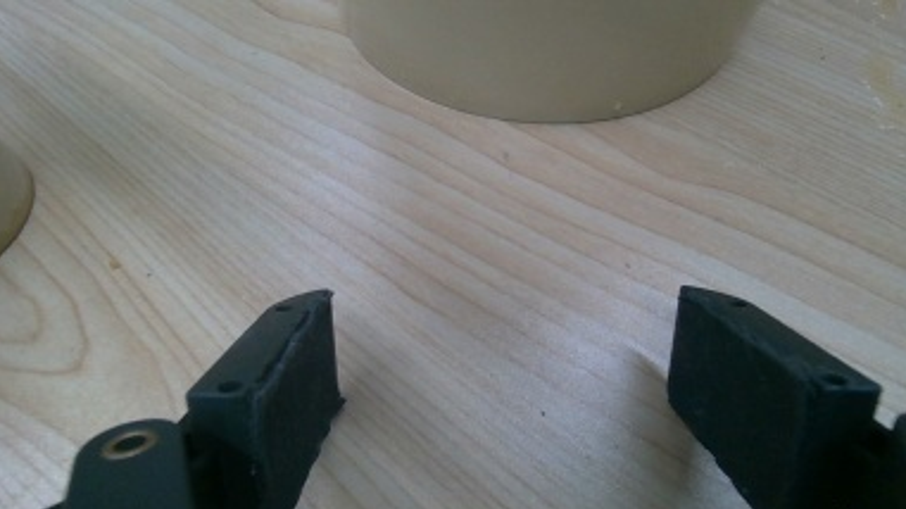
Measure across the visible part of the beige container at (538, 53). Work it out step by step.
Actual span ≈ 10.4 cm
Opposite edges: (369, 61), (724, 61)
Apparent span = 724 − 369 = 355 px
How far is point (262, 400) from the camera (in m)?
0.059
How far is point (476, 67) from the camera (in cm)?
13.4
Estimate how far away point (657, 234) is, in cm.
12.5
